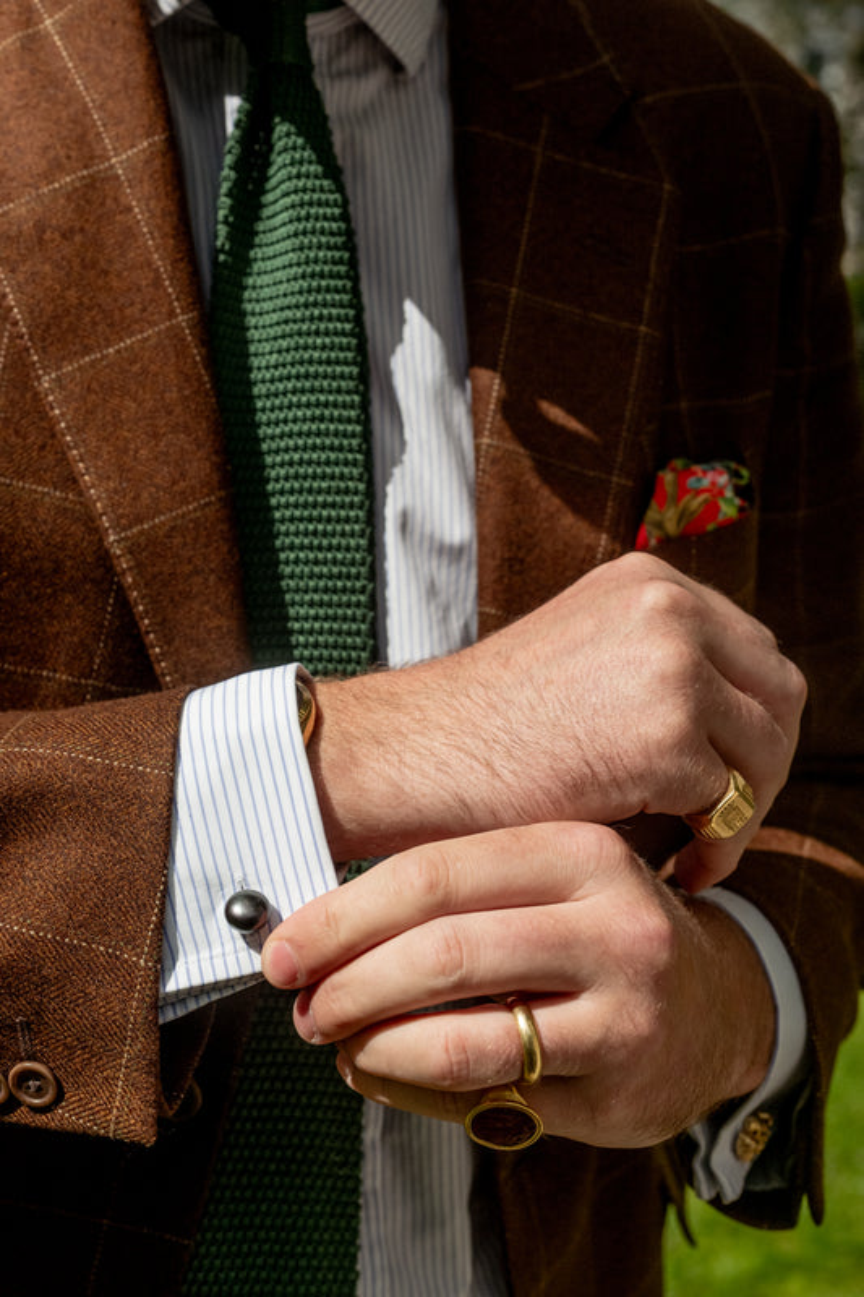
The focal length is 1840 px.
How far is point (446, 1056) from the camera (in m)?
0.416
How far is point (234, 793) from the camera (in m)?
0.452
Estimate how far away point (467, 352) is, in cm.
57.3
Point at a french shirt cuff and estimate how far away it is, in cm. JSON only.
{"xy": [237, 834], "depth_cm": 45.1}
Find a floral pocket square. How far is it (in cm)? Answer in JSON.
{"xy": [694, 500], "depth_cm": 58.1}
